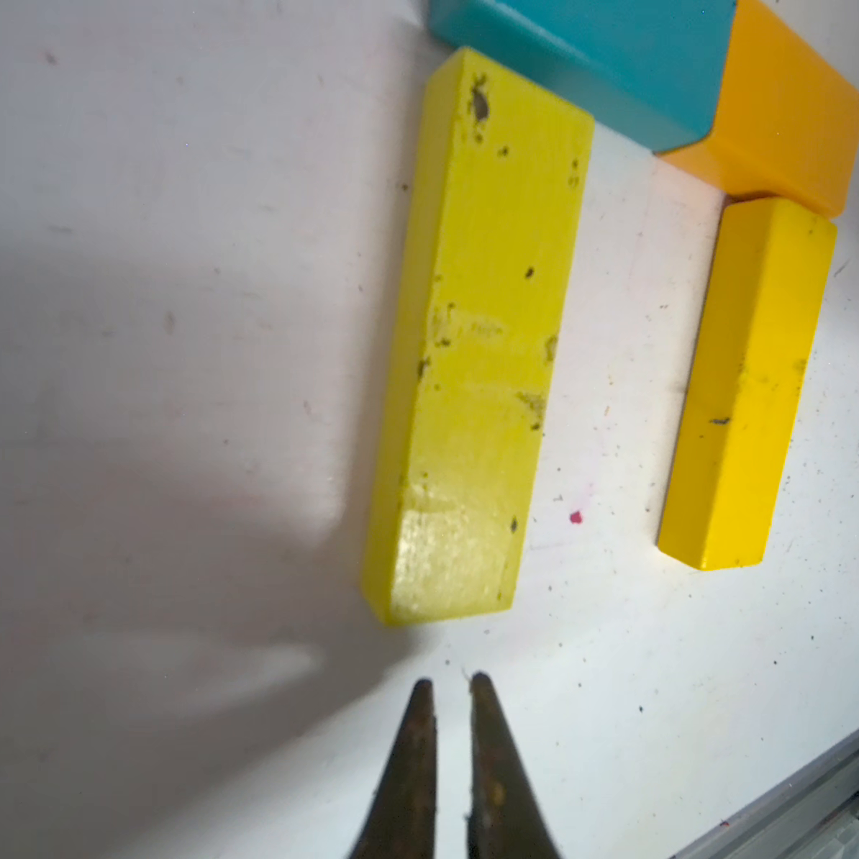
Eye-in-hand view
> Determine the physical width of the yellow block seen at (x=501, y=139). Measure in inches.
Approximately 1.2 in.
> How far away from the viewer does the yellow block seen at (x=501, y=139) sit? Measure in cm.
7.8 cm.
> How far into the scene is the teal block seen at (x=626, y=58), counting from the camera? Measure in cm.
It's 8.6 cm away.
